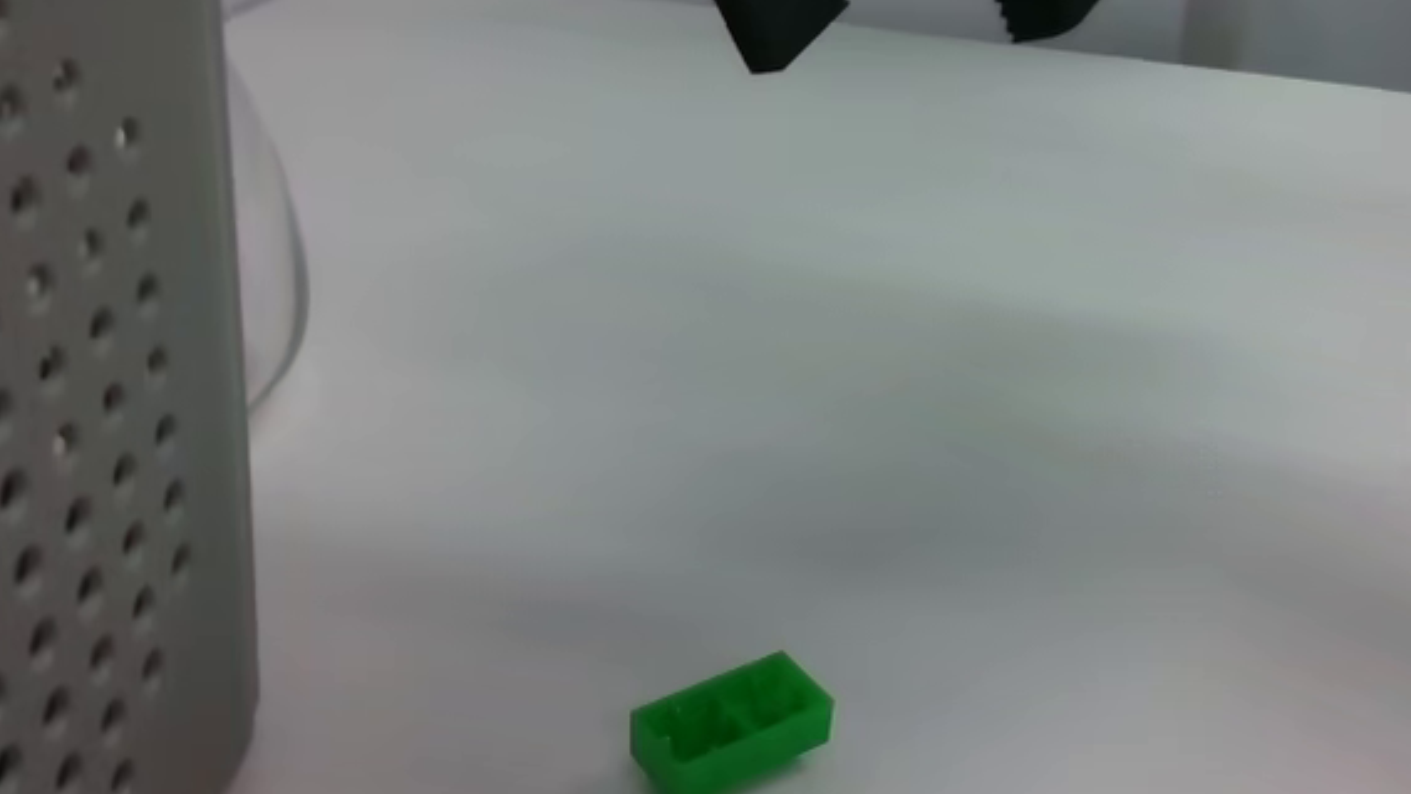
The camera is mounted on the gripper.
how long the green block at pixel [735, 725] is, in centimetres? 3.4 cm
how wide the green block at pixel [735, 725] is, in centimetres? 1.9 cm
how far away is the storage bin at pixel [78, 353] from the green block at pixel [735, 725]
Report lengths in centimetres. 12.6 cm
